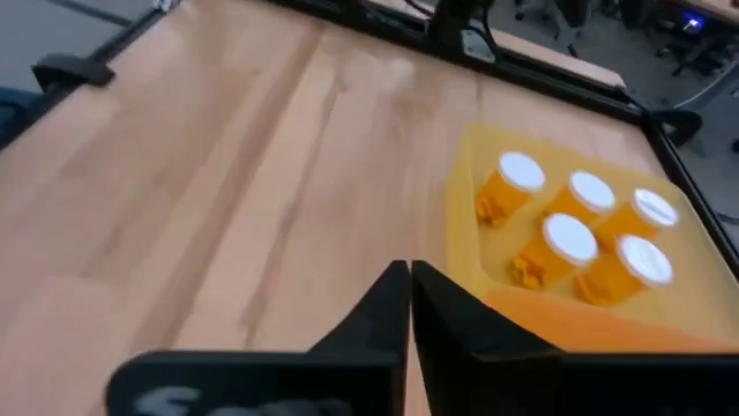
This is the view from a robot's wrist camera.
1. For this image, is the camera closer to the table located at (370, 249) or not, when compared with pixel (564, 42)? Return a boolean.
true
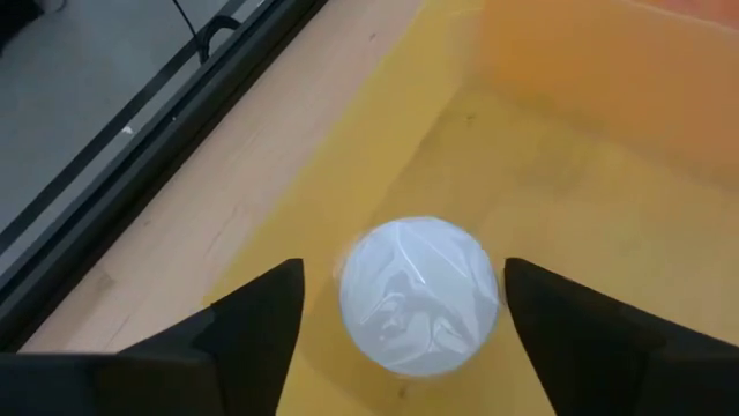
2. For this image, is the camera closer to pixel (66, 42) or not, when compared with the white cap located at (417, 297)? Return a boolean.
false
